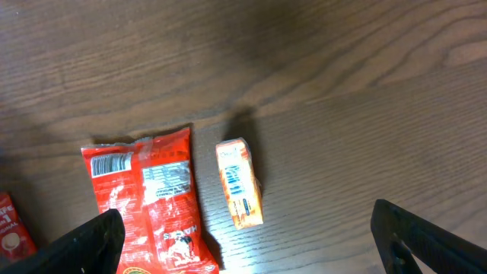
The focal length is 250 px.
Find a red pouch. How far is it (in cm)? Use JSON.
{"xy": [139, 171], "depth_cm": 23.2}
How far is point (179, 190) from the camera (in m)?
0.237
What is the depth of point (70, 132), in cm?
26.5
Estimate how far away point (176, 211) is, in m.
0.236
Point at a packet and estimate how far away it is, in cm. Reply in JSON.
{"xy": [239, 181], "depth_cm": 20.8}
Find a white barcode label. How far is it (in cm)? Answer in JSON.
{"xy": [109, 164], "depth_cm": 23.5}
